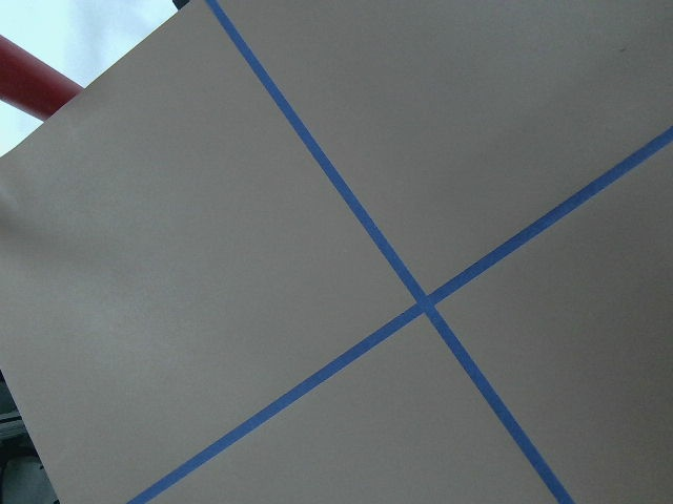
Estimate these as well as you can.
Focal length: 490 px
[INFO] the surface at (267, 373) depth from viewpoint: 44 cm
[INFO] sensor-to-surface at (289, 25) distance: 48 cm
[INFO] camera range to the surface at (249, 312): 45 cm
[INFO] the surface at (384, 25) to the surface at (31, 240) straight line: 43 cm
